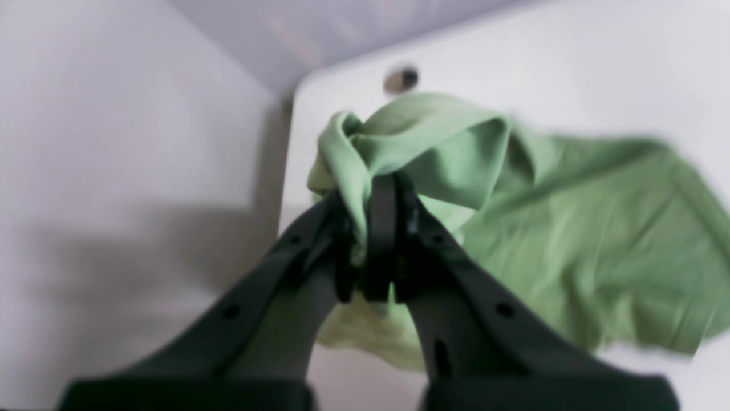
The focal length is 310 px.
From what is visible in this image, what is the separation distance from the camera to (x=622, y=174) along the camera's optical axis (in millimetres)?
323

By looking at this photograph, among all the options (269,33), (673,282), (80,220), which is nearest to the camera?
(673,282)

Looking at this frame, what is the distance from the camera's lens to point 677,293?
272 millimetres

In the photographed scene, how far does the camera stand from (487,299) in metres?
0.065

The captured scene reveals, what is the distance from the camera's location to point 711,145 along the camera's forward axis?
30.2 cm

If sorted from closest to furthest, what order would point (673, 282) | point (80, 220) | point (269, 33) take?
point (673, 282) → point (80, 220) → point (269, 33)

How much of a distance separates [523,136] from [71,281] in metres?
0.573

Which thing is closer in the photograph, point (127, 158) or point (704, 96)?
point (704, 96)

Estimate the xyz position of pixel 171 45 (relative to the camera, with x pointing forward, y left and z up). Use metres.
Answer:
(0.504, 0.327, 0.268)

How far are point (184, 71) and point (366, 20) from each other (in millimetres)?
320

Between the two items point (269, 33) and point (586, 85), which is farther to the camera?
point (269, 33)

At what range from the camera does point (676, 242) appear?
0.289m

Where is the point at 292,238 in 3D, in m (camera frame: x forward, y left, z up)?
(0.088, 0.022, -0.008)

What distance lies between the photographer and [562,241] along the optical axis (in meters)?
0.329

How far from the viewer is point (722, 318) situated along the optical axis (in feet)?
0.836

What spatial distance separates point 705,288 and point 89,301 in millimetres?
665

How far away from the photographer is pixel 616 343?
28.7cm

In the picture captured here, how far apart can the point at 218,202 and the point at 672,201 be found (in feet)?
2.043

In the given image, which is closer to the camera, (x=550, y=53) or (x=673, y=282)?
(x=673, y=282)

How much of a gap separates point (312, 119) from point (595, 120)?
450 mm

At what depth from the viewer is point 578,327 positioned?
29.6cm

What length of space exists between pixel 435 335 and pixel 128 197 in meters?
0.507

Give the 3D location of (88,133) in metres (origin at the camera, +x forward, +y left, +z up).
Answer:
(0.400, 0.371, 0.099)
